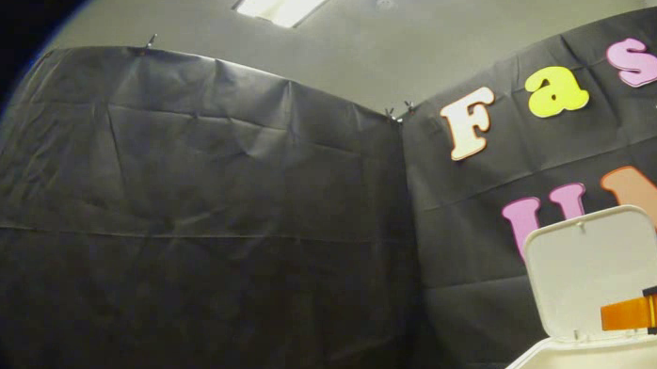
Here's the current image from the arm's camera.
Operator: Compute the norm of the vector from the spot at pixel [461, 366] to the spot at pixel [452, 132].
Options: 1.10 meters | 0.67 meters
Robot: 1.10 meters
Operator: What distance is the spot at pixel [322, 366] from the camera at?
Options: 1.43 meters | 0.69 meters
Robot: 0.69 meters
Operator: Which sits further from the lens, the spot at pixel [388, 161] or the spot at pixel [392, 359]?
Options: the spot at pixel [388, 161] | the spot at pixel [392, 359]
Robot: the spot at pixel [388, 161]
